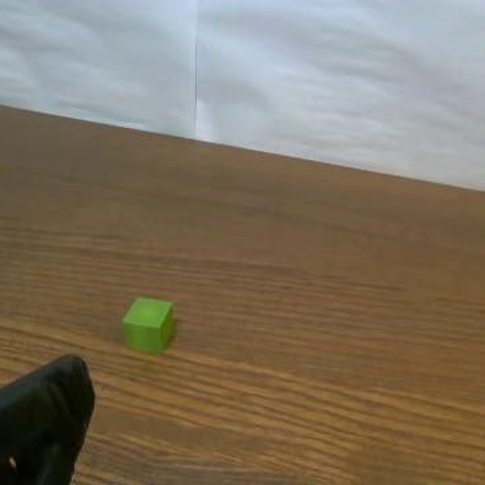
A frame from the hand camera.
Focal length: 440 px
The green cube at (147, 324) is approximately 1.3 in in width.
